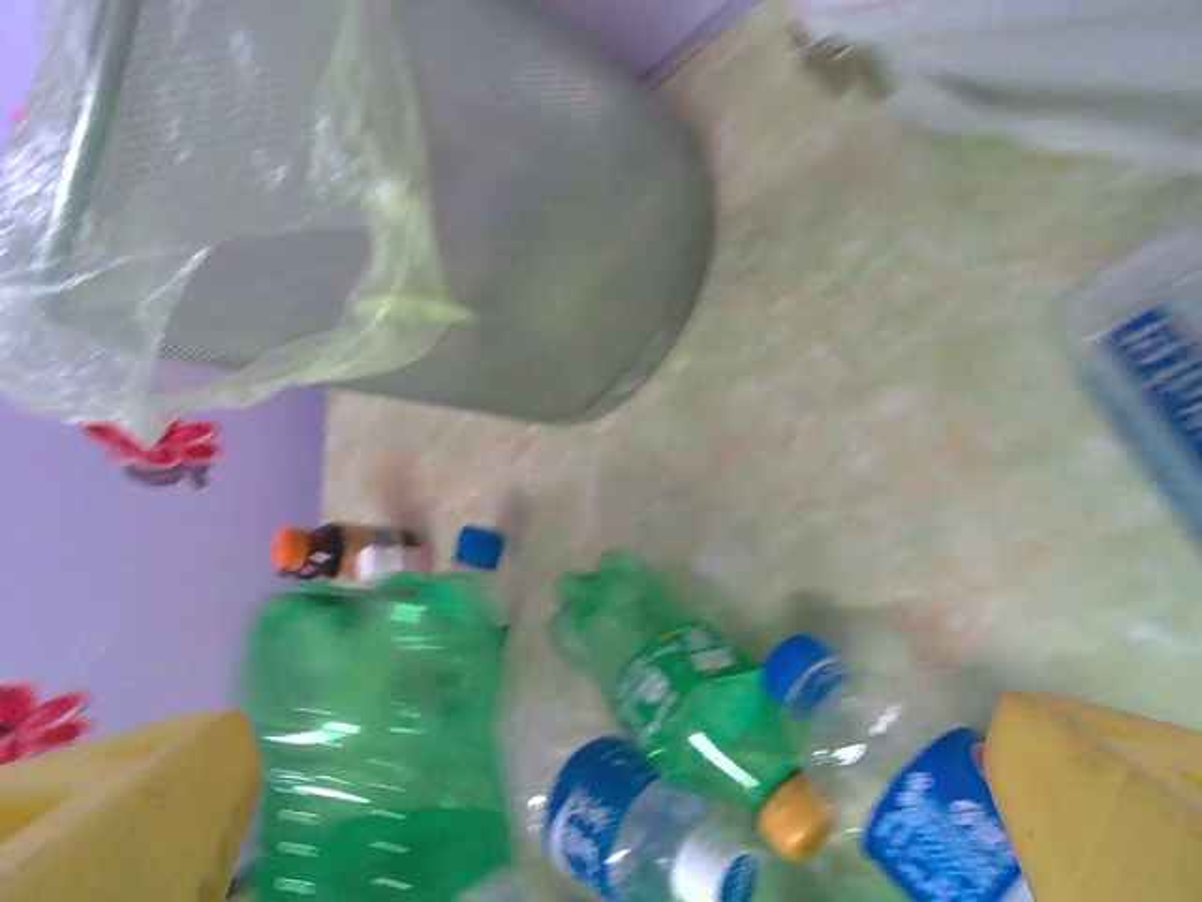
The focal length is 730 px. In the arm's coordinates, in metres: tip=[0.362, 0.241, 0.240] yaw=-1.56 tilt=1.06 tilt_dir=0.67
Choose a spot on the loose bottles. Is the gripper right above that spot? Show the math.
Loose bottles: at (707, 703)
Spot straight below the gripper: (1140, 701)
Error right in the image: about -0.133 m
Error up in the image: about 0.002 m
Image right, in the arm's axes = (cos(yaw), sin(yaw)) = (cos(-1.56), sin(-1.56)) = (0.011, -1.000)
Image up, in the arm's axes = (-sin(yaw), cos(yaw)) = (1.000, 0.011)
Move = error right * image right + error up * image up = -0.133 * (0.011, -1.000) + 0.002 * (1.000, 0.011) = (0.001, 0.133) m
Target = tip + move = (0.362, 0.241) + (0.001, 0.133) = (0.363, 0.374) m
Length of the move = sqrt(0.001^2 + 0.133^2) = 0.133 m
Lined up (within 0.02 m)? 0.133 >= 0.02, so no
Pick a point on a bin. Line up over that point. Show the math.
Bin: at (528, 245)
Spot straight below the gripper: (1140, 701)
Error right in the image: about -0.152 m
Error up in the image: about 0.194 m
Image right, in the arm's axes = (cos(yaw), sin(yaw)) = (cos(-1.56), sin(-1.56)) = (0.011, -1.000)
Image up, in the arm's axes = (-sin(yaw), cos(yaw)) = (1.000, 0.011)
Move = error right * image right + error up * image up = -0.152 * (0.011, -1.000) + 0.194 * (1.000, 0.011) = (0.192, 0.154) m
Target = tip + move = (0.362, 0.241) + (0.192, 0.154) = (0.554, 0.395) m
Length of the move = sqrt(0.192^2 + 0.154^2) = 0.246 m
Already lined up (within 0.02 m)? 0.246 >= 0.02, so no
